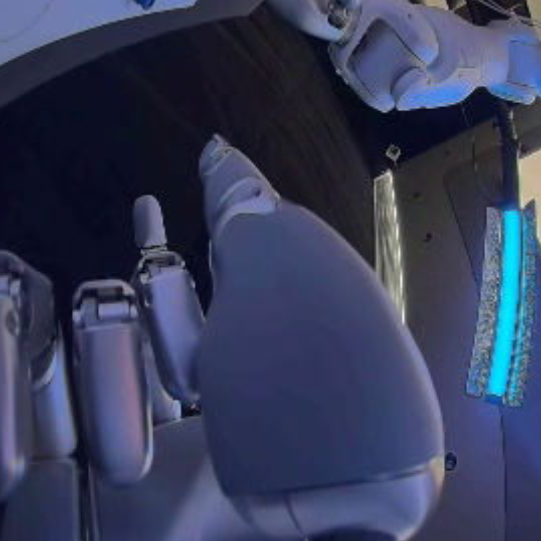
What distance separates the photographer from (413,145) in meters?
2.549

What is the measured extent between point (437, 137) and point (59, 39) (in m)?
3.073

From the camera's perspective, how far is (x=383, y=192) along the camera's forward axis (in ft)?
8.516

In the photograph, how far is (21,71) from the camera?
0.508 ft

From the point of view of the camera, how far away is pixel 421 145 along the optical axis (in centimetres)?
251.3

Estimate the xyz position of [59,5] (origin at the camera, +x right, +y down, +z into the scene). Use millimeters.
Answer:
(-161, -172, 130)

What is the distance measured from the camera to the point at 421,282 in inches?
68.83

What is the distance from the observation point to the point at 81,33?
0.643 feet

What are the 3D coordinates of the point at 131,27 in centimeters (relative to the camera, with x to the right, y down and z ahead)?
(-17.3, -25.8, 26.6)

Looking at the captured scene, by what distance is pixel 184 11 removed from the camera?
34.2cm

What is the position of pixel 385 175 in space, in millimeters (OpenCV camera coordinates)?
(1244, -787, 2732)

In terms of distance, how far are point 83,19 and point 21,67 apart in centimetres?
7.1

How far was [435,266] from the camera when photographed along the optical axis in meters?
1.735

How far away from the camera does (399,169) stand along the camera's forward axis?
105.18 inches
